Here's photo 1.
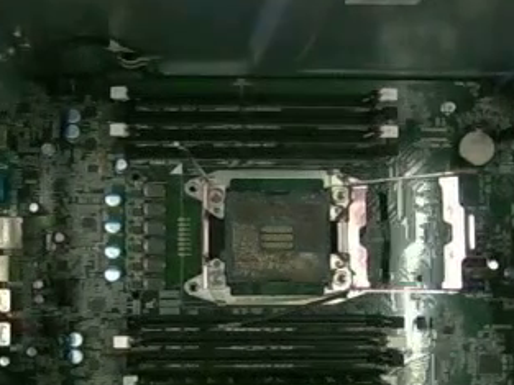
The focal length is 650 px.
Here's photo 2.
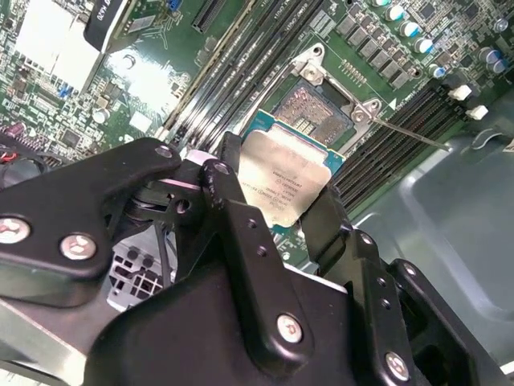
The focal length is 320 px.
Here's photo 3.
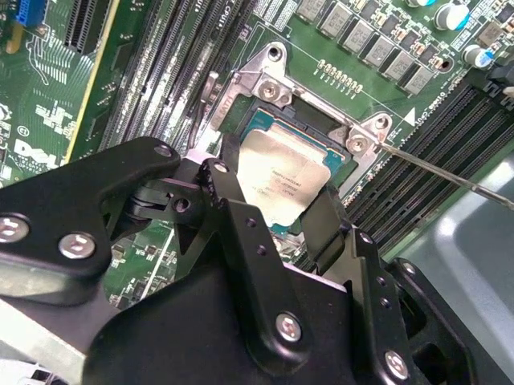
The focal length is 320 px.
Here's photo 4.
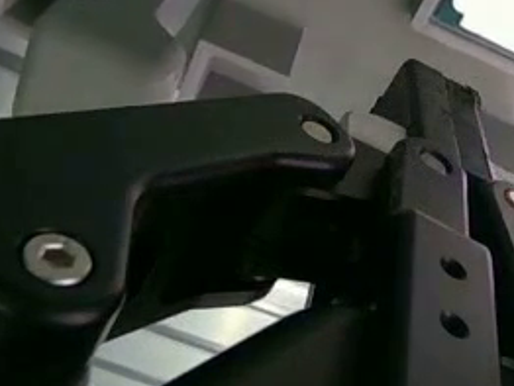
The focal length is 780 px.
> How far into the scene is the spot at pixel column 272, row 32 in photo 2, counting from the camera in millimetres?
It's 198 millimeters away.
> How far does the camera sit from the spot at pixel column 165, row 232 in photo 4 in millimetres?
About 99 millimeters from the camera.
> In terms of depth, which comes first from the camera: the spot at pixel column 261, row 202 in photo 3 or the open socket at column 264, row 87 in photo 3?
The open socket at column 264, row 87 in photo 3 is closer to the camera.
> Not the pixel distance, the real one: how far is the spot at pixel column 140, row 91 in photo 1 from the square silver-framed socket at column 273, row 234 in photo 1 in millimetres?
Estimated: 111 millimeters.
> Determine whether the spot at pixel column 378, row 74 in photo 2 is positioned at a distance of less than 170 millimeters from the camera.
no
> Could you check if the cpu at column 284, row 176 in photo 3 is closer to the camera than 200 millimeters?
yes
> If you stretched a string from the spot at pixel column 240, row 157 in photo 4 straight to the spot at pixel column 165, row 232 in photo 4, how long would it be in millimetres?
About 13 millimeters apart.
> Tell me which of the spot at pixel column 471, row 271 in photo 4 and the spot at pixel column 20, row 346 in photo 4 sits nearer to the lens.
The spot at pixel column 20, row 346 in photo 4, by the look of it.
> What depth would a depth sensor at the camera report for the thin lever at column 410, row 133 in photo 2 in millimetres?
About 233 millimeters.
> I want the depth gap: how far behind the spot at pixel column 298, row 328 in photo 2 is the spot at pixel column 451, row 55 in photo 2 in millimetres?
Around 143 millimeters deeper.
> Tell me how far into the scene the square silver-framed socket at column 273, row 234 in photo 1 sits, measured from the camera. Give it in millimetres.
It's 369 millimeters away.
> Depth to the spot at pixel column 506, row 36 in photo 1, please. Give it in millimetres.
Estimated at 322 millimeters.
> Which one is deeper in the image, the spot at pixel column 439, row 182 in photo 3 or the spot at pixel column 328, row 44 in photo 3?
Farther: the spot at pixel column 439, row 182 in photo 3
